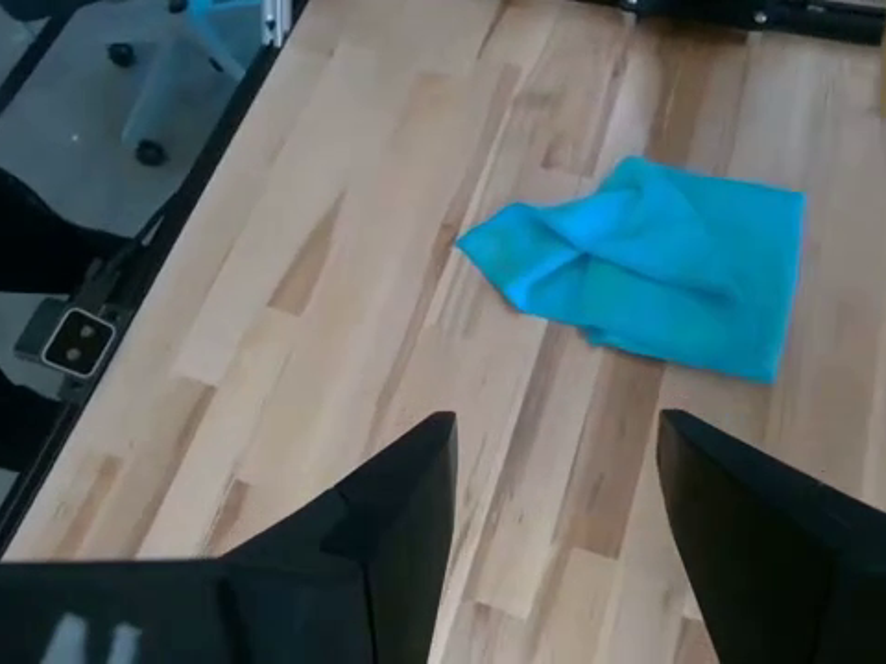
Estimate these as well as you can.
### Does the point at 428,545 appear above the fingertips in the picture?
no

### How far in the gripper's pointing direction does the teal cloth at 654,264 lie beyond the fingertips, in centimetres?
31.4 centimetres

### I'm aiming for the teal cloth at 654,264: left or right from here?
right

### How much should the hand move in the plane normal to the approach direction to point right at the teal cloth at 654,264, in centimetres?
9.1 centimetres to the right, 4.7 centimetres down

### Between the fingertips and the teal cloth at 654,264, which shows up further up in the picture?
the teal cloth at 654,264

